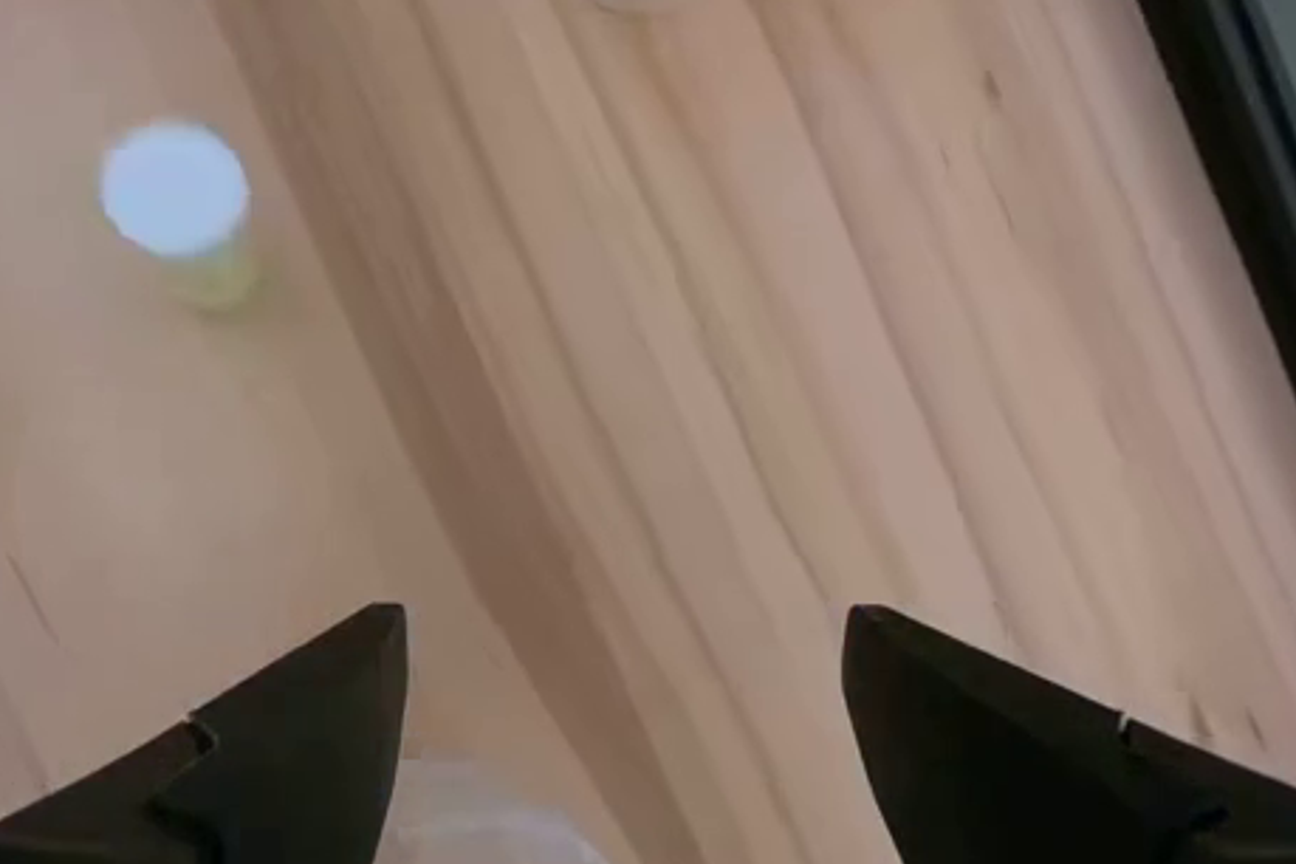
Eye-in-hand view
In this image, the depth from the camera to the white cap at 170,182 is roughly 171 millimetres.
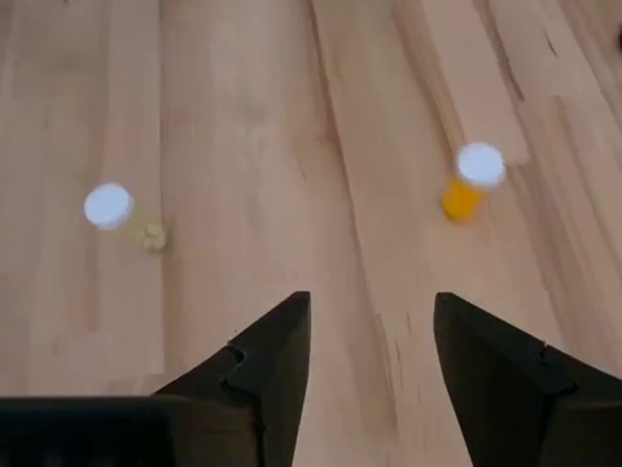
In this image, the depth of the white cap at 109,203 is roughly 238 millimetres.
